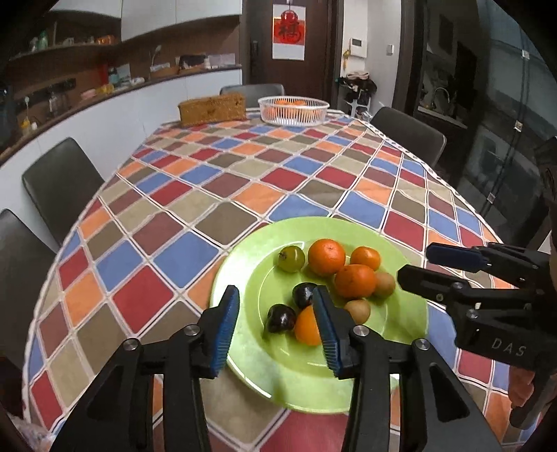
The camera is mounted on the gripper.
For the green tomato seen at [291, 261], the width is 2.9 cm.
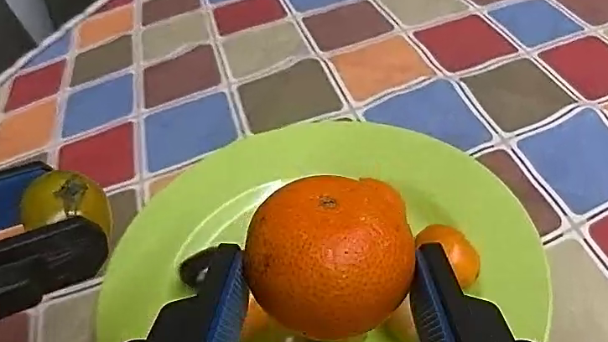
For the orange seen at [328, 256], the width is 3.7 cm.
